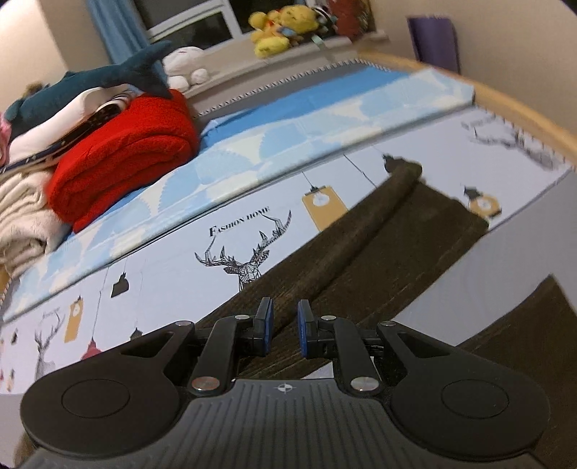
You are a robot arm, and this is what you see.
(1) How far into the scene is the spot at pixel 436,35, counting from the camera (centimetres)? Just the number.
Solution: 74.4
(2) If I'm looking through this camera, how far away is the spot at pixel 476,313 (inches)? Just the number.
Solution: 9.9
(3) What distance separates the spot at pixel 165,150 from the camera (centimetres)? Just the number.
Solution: 70.4
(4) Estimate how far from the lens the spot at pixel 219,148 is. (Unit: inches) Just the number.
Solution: 28.2
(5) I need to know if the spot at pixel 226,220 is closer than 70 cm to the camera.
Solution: Yes
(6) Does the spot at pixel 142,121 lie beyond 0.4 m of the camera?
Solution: Yes
